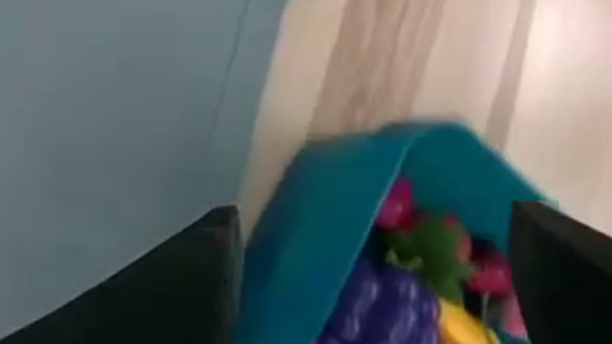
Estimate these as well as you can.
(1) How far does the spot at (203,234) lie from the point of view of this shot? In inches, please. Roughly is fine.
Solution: 4 inches
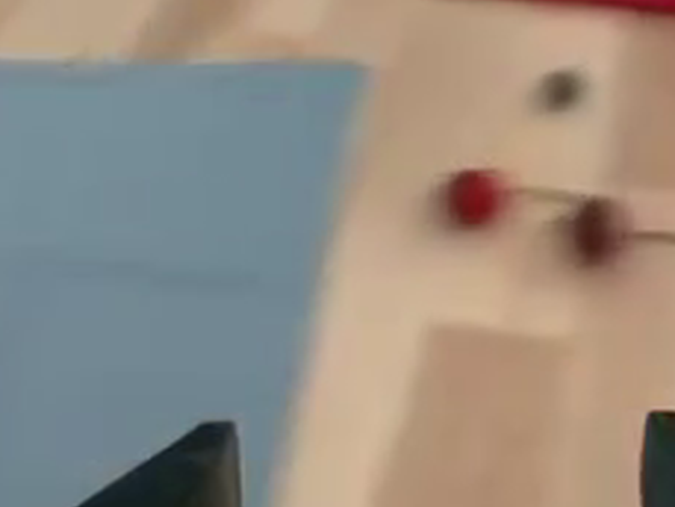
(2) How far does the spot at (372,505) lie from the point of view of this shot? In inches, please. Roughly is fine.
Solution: 11 inches
